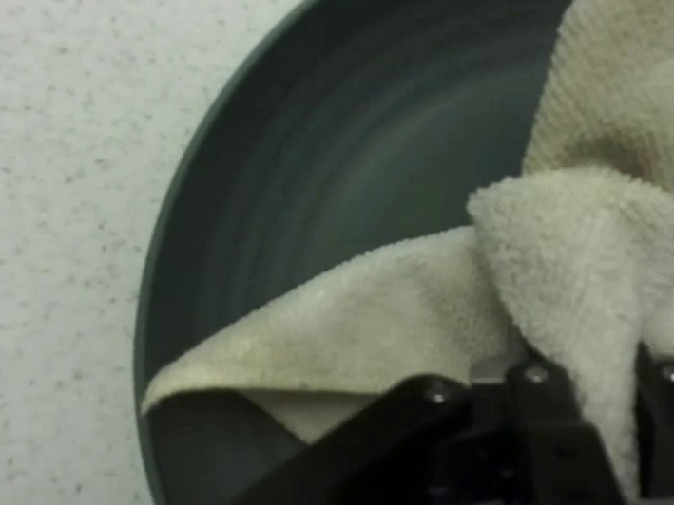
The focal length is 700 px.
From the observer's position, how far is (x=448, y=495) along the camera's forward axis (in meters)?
0.121

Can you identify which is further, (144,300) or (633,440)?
(144,300)

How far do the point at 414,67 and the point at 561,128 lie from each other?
0.062m

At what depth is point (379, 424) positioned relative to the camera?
0.367ft

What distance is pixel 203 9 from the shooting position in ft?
0.673

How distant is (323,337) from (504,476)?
72 millimetres

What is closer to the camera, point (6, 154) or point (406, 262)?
point (406, 262)

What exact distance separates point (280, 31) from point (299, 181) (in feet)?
0.149

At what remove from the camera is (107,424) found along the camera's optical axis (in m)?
0.211

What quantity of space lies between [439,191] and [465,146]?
1.6 cm

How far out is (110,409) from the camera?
21.1 centimetres

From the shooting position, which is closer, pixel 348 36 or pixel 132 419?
pixel 348 36

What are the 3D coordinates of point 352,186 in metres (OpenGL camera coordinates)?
(0.005, 0.020, -0.207)

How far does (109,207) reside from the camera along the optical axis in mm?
207

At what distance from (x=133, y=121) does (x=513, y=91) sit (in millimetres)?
111

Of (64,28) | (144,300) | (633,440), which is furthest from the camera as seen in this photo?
(64,28)

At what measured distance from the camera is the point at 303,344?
0.183 meters

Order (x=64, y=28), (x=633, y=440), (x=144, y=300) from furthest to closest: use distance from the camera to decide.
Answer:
(x=64, y=28), (x=144, y=300), (x=633, y=440)

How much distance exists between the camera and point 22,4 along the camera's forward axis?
0.666 ft

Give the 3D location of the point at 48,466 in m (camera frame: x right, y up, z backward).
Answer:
(-0.081, -0.061, -0.211)

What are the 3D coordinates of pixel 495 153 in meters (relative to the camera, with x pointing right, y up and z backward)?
(0.049, 0.031, -0.210)

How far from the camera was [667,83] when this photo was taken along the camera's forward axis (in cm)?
14.8

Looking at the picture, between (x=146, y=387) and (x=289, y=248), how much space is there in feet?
0.180
